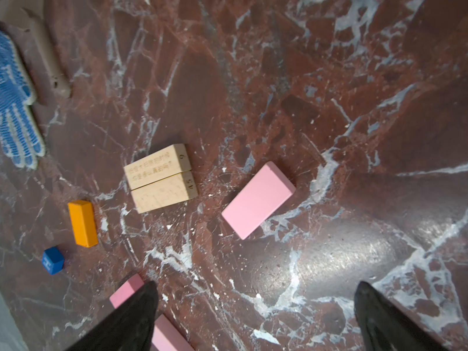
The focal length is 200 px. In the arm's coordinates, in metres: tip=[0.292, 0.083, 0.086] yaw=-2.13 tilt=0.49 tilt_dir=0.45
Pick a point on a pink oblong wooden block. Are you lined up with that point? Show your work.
Pink oblong wooden block: at (170, 334)
Spot straight below the gripper: (291, 221)
Error right in the picture ~ -0.141 m
Error up in the picture ~ -0.158 m
Picture right, in the arm's axes = (cos(yaw), sin(yaw)) = (cos(-2.13), sin(-2.13)) = (-0.531, -0.848)
Picture up, in the arm's axes = (-sin(yaw), cos(yaw)) = (0.848, -0.531)
Move = error right * picture right + error up * picture up = -0.141 * (-0.531, -0.848) + (-0.158) * (0.848, -0.531) = (-0.059, 0.203) m
New position = tip + move = (0.292, 0.083) + (-0.059, 0.203) = (0.233, 0.286) m
Distance to move = sqrt((-0.059)**2 + 0.203**2) = 0.211 m
Lined up (within 0.02 m)? 0.211 >= 0.02, so no
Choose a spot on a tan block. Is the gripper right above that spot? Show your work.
Tan block: at (166, 162)
Spot straight below the gripper: (291, 221)
Error right in the picture ~ -0.116 m
Error up in the picture ~ 0.042 m
Picture right, in the arm's axes = (cos(yaw), sin(yaw)) = (cos(-2.13), sin(-2.13)) = (-0.531, -0.848)
Picture up, in the arm's axes = (-sin(yaw), cos(yaw)) = (0.848, -0.531)
Move = error right * picture right + error up * picture up = -0.116 * (-0.531, -0.848) + 0.042 * (0.848, -0.531) = (0.097, 0.076) m
New position = tip + move = (0.292, 0.083) + (0.097, 0.076) = (0.389, 0.159) m
Distance to move = sqrt(0.097**2 + 0.076**2) = 0.123 m
Lined up (within 0.02 m)? 0.123 >= 0.02, so no
